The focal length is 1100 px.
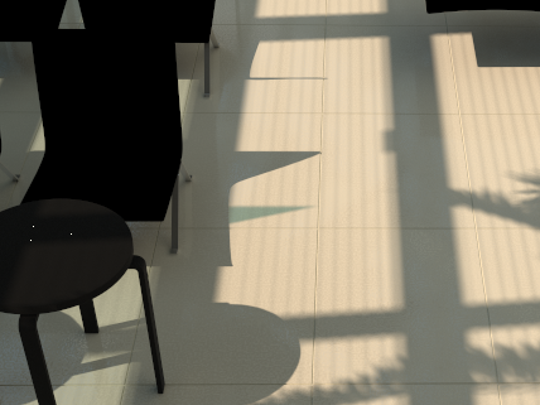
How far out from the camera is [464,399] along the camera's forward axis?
4676 mm

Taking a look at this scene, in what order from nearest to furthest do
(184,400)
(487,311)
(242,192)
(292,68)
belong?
(184,400), (487,311), (242,192), (292,68)

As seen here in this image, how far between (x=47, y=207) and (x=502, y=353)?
6.83 ft

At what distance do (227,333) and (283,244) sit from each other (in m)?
0.71

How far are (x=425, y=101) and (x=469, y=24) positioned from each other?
3.53 ft

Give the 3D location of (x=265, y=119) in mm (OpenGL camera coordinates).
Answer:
(-19, 487, -6607)

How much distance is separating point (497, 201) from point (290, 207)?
1.11m

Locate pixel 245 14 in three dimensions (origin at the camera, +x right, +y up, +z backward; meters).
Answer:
(-0.16, 1.28, -7.72)

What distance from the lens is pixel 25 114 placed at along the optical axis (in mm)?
6750

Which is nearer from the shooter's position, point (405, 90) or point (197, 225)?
point (197, 225)

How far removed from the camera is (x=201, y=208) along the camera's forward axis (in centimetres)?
591

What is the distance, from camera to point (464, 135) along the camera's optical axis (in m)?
6.38

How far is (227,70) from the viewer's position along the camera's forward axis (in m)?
7.10

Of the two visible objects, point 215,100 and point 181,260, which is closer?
point 181,260

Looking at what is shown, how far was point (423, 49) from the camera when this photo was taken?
723cm

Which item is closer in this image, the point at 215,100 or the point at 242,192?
the point at 242,192

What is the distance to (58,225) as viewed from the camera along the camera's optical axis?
4.54 m

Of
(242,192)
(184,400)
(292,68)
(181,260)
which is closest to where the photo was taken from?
(184,400)

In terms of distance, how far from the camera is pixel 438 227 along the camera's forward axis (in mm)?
5681

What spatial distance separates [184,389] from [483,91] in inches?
118

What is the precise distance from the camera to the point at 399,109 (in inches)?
262

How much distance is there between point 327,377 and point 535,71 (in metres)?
3.03

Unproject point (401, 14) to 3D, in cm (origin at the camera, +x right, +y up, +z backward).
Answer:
(91, 129, -765)
